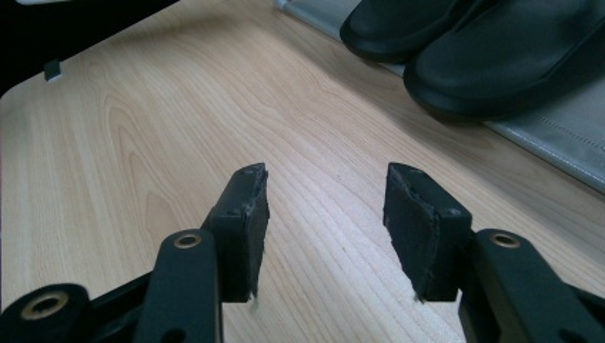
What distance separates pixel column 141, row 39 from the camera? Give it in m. Roughly 0.425 m.
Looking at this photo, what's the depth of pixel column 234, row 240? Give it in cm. Roughly 7.2 cm.
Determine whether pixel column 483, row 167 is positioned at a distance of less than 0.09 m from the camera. No.
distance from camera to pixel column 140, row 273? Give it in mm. Roughly 219 mm.
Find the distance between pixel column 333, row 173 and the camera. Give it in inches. Roughly 9.2 in.
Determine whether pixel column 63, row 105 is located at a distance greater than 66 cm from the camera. No.
